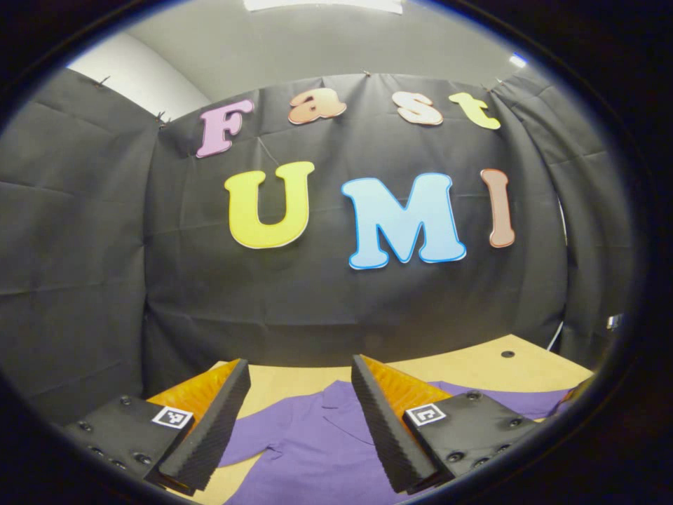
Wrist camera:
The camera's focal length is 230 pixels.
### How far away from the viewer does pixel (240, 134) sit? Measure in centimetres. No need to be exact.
It's roughly 84 centimetres from the lens.

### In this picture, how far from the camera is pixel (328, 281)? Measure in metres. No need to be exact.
Somewhere near 0.74 metres.

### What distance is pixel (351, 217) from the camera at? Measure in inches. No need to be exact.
Pixel (351, 217) sits about 29 inches away.

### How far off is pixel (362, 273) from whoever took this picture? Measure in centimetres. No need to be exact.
The depth is 72 centimetres.

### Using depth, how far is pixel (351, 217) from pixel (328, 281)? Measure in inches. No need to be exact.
Close to 10 inches.

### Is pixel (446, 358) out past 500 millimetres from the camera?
yes

